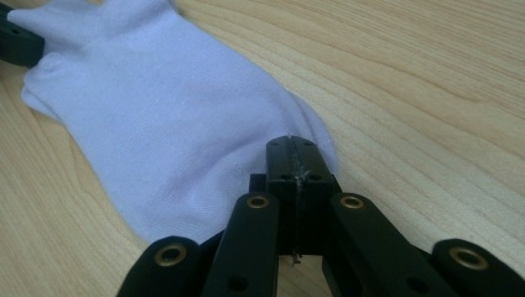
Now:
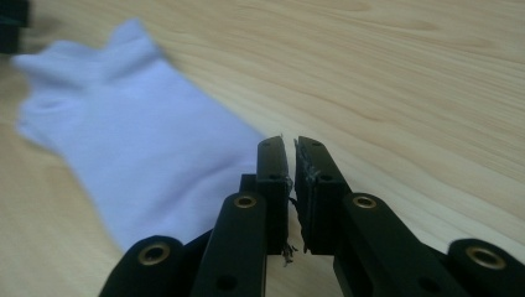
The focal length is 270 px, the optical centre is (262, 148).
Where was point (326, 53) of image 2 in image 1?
[405, 12]
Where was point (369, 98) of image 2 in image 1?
[464, 72]
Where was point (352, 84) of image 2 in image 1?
[440, 53]
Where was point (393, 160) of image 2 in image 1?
[497, 157]
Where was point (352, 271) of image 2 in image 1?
on the gripper
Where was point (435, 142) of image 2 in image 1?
out of view
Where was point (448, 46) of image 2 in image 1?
out of view
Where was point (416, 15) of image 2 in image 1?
out of view
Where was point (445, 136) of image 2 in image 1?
out of view
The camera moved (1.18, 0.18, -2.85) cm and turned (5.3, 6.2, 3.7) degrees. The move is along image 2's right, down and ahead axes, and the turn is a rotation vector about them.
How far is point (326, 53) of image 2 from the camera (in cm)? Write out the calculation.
In image 1: (405, 12)
Lens distortion: small
With the camera's turn undone = (405, 12) rotated by (-5.3, -6.2, -3.7) degrees = (357, 40)
Parallax in x = 357 − 326 = 31 px
Pixels from centre = 357 − 262 = 95 px
Depth = (focal length × move right − pixels from centre × move ahead) / parallax = (270 × 1.18 − 95 × (-2.85)) / 31 = (318.6 − (-270.75)) / 31 = 589.35 / 31 = 19.0 cm
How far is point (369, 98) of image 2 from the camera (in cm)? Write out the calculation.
In image 1: (464, 72)
Lens distortion: small
With the camera's turn undone = (464, 72) rotated by (-5.3, -6.2, -3.7) degrees = (414, 92)
Parallax in x = 414 − 369 = 45 px
Pixels from centre = 414 − 262 = 152 px
Depth = (focal length × move right − pixels from centre × move ahead) / parallax = (270 × 1.18 − 152 × (-2.85)) / 45 = (318.6 − (-433.2)) / 45 = 751.8 / 45 = 16.7 cm
